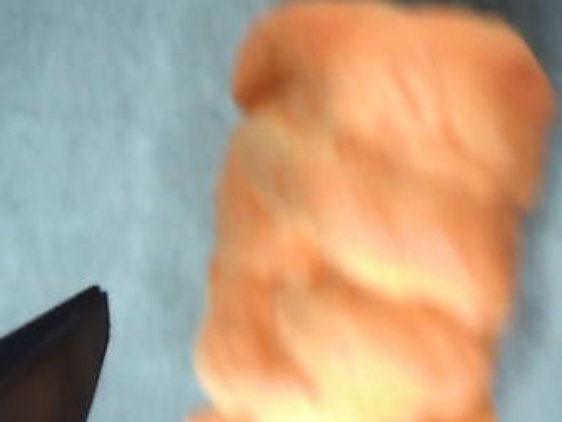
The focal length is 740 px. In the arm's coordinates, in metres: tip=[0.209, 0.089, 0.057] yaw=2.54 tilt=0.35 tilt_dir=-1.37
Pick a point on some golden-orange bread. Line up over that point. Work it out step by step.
Golden-orange bread: at (369, 266)
Spot straight below the gripper: (348, 308)
Offset right in the image ≈ 0.005 m
Offset up in the image ≈ 0.009 m
Image right, in the arm's axes = (cos(yaw), sin(yaw)) = (cos(2.54), sin(2.54)) = (-0.824, 0.566)
Image up, in the arm's axes = (-sin(yaw), cos(yaw)) = (-0.566, -0.824)
Move = offset right × image right + offset up × image up = 0.005 × (-0.824, 0.566) + 0.009 × (-0.566, -0.824) = (-0.009, -0.005) m
Goal = tip + move = (0.209, 0.089) + (-0.009, -0.005) = (0.200, 0.084) m
Length of the move = √((-0.009)² + (-0.005)²) = 0.010 m
Lined up to begin with (within 0.02 m)? 0.010 < 0.02, so yes
